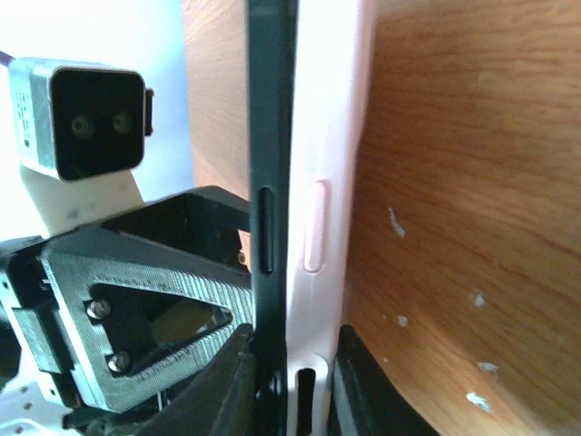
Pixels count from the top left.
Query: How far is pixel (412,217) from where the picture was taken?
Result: The camera is 10.4 centimetres from pixel (412,217).
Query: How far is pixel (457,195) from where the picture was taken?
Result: The camera is 8.7 centimetres from pixel (457,195).
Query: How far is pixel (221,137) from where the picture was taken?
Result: The camera is 32.9 centimetres from pixel (221,137).
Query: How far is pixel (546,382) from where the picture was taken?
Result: The camera is 7.2 centimetres from pixel (546,382).
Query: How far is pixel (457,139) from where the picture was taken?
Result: The camera is 8.5 centimetres from pixel (457,139).
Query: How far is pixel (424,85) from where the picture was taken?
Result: The camera is 9.3 centimetres from pixel (424,85).
